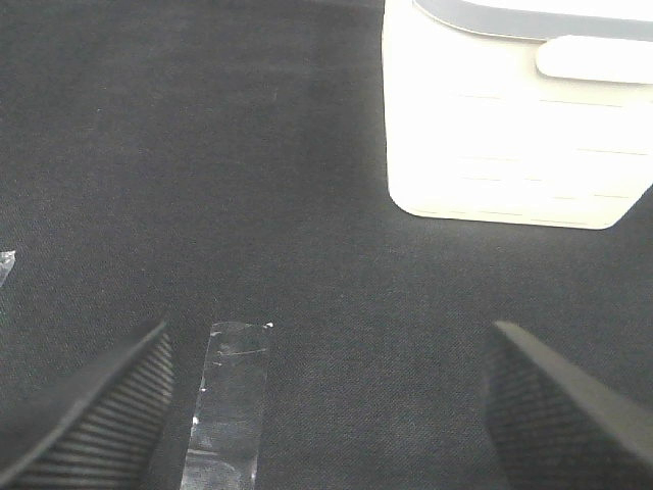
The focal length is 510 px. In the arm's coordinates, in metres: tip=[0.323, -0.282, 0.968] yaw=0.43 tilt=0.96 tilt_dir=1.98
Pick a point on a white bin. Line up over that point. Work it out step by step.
White bin: at (510, 123)
Going straight down, the gripper lands: below the picture
Offset right in the picture: about 0.145 m
Offset up in the picture: about 0.234 m
Picture right, in the arm's axes = (cos(yaw), sin(yaw)) = (cos(0.43), sin(0.43)) = (0.909, 0.417)
Picture up, in the arm's axes = (-sin(yaw), cos(yaw)) = (-0.417, 0.909)
Move = offset right * picture right + offset up * picture up = 0.145 * (0.909, 0.417) + 0.234 * (-0.417, 0.909) = (0.034, 0.273) m
Goal = tip + move = (0.323, -0.282) + (0.034, 0.273) = (0.357, -0.009) m
Distance to move = sqrt(0.034^2 + 0.273^2) = 0.275 m
Lined up before the move (within 0.02 m)? 0.275 >= 0.02, so no
